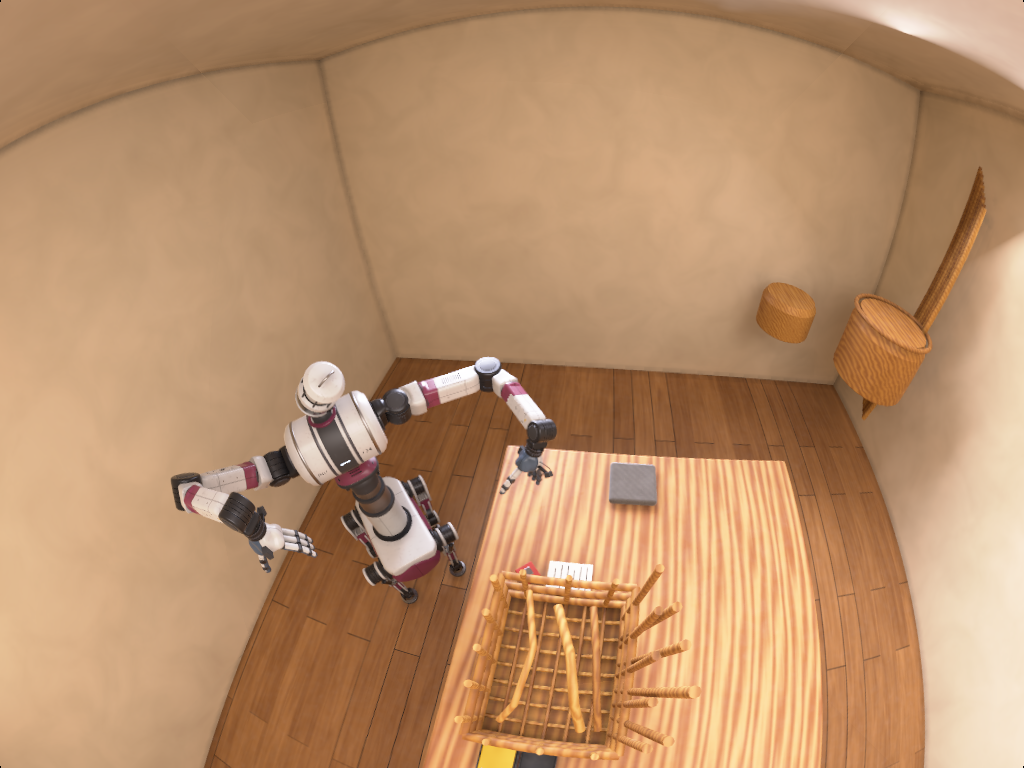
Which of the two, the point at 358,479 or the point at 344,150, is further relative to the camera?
the point at 344,150

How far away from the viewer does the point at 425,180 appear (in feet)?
7.73

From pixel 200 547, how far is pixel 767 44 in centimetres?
421.2

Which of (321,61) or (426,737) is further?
(321,61)

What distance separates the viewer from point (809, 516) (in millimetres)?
1904

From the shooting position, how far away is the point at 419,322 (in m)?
3.22

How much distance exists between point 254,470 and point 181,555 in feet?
3.48

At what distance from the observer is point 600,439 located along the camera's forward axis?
2622 millimetres

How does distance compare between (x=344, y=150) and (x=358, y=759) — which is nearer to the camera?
(x=358, y=759)

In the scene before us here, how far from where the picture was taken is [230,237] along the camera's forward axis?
1545mm

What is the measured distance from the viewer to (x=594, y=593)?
1.06 meters

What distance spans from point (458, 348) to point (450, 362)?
0.17 metres

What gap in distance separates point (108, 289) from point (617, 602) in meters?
2.29

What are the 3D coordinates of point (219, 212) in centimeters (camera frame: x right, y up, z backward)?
(-149.6, 87.7, -143.3)

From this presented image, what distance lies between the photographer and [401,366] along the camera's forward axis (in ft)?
11.31

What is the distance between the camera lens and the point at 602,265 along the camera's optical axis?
256.6cm

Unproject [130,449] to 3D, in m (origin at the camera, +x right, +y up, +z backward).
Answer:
(-1.646, -0.283, -1.061)

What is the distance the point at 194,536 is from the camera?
137.9 cm

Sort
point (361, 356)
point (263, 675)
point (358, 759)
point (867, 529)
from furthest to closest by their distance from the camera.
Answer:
1. point (361, 356)
2. point (867, 529)
3. point (263, 675)
4. point (358, 759)

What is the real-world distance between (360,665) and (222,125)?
2.94 meters

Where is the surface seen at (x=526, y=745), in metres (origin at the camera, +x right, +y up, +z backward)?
(0.036, -0.901, -0.660)

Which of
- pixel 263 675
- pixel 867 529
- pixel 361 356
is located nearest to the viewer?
pixel 263 675

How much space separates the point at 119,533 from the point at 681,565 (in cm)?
233.9
